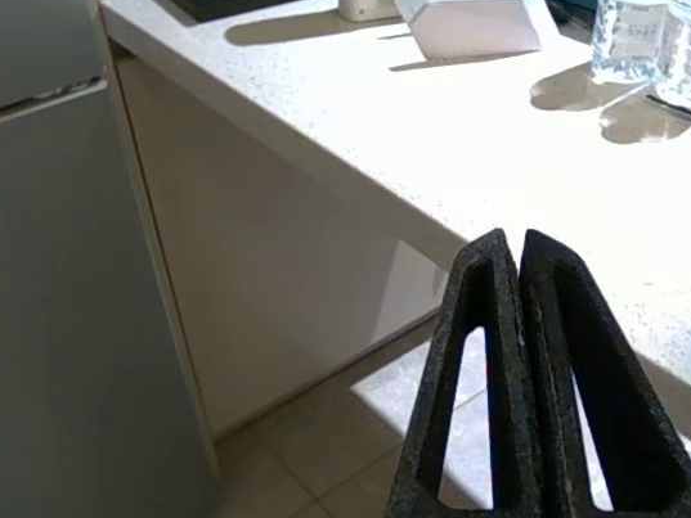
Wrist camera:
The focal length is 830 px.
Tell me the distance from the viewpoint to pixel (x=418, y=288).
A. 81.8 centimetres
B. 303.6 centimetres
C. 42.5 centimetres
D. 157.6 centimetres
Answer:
D
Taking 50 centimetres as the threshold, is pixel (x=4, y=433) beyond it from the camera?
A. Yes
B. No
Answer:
A
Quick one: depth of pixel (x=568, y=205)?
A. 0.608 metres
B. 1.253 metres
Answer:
A
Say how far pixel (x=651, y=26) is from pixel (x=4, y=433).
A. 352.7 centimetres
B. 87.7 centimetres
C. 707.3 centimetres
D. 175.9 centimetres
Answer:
B
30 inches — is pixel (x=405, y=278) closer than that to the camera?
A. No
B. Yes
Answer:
A
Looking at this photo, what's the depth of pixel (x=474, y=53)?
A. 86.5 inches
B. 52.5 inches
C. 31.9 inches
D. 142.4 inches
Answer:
C
